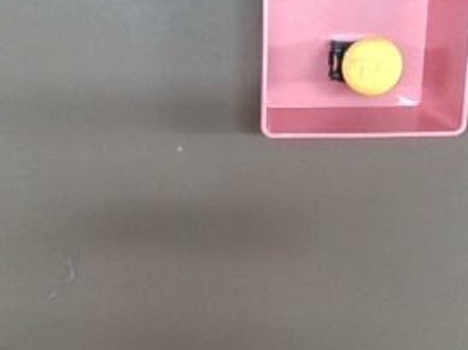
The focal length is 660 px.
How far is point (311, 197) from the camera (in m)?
0.543
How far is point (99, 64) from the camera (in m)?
0.515
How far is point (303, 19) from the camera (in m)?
0.509
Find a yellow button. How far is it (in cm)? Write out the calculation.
Pixel: (373, 58)
Edges: (342, 65), (402, 65)
Apparent size = 402 - 342 = 60 px
Actual size ≈ 3.9 cm
Depth = focal length * actual size / apparent size = 660 * 3.9 / 60 = 42.9 cm
